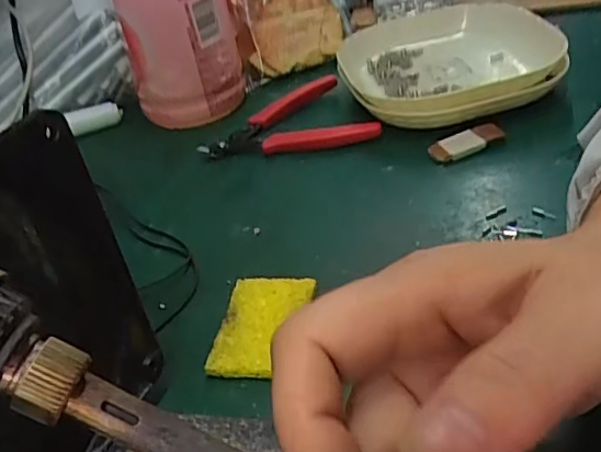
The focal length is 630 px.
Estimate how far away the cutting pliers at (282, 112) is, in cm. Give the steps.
Edge pixels: (196, 148), (381, 125)
Actual size across the line of sight ≈ 12.8 cm
Size in pixels = √((381 − 196)² + (148 − 125)²) = 186 px
Distance = focal length × actual size / size in pixels = 630 × 12.8 / 186 = 43.4 cm
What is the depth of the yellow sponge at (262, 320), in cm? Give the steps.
Edge pixels: (205, 373), (316, 281)
Actual size across the line of sight ≈ 6.4 cm
Size in pixels = √((316 − 205)² + (373 − 281)²) = 144 px
Distance = focal length × actual size / size in pixels = 630 × 6.4 / 144 = 28.0 cm
